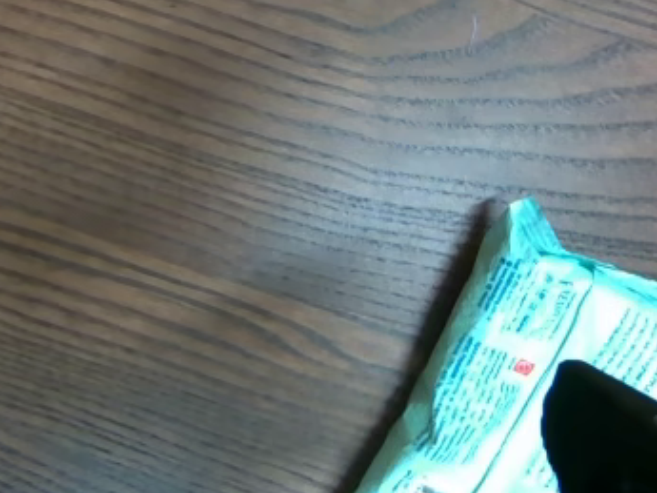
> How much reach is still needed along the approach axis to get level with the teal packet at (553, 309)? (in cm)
7.4
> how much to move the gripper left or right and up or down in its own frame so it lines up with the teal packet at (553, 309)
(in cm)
9.2 to the right, then 4.5 down
